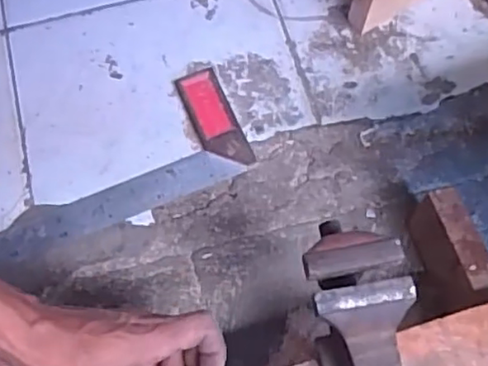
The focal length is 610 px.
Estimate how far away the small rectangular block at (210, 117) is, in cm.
62.1
